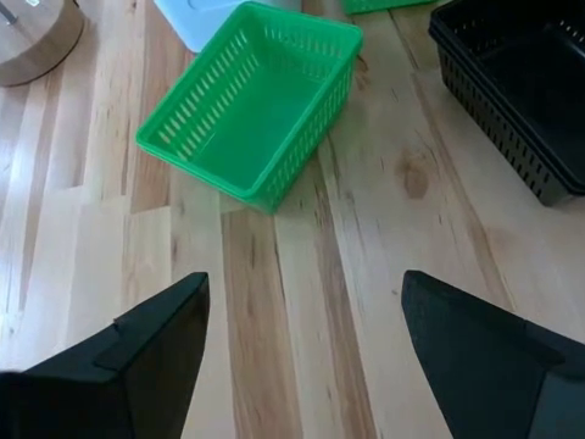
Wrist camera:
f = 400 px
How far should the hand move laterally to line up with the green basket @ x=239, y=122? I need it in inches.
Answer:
1.7 in to the left
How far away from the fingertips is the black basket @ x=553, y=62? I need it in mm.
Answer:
319 mm
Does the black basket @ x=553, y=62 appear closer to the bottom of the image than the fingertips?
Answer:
no
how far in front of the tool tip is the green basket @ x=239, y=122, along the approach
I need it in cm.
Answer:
26.7 cm
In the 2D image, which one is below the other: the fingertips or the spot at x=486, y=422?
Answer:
the spot at x=486, y=422
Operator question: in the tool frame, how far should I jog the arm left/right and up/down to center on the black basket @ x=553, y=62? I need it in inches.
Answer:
8.1 in to the right and 2.7 in up
